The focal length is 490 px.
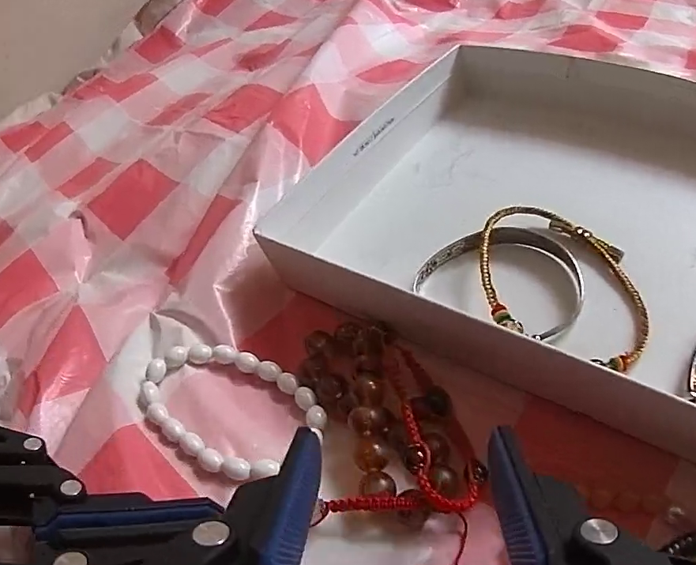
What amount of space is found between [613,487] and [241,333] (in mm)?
157

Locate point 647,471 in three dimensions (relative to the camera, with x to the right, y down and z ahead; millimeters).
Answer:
(93, 58, 123)

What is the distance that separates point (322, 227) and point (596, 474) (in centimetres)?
16.4

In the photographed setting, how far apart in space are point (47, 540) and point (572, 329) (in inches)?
7.34

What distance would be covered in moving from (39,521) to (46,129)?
0.510 metres

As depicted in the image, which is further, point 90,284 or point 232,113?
point 232,113

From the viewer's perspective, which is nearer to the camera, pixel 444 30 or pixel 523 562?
pixel 523 562

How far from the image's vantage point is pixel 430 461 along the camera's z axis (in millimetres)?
142

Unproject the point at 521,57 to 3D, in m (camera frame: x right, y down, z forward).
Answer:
(0.097, -0.134, 0.251)

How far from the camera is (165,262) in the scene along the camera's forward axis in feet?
0.888

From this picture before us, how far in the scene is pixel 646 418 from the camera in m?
0.118

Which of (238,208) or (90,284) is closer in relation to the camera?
(238,208)

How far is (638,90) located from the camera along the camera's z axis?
0.697ft

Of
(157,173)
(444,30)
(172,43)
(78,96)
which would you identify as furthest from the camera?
(172,43)

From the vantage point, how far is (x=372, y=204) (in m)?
0.247

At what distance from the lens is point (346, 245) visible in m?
0.234

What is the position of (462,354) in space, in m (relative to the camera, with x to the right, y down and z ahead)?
(0.039, 0.024, 0.162)

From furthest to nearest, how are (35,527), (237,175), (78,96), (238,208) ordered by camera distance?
(78,96) → (237,175) → (238,208) → (35,527)

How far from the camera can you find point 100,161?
1.330ft

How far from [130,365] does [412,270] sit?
0.418 feet

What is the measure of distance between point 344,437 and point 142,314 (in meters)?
0.133

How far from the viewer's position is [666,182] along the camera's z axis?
0.195 meters

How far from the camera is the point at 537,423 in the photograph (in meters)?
0.146
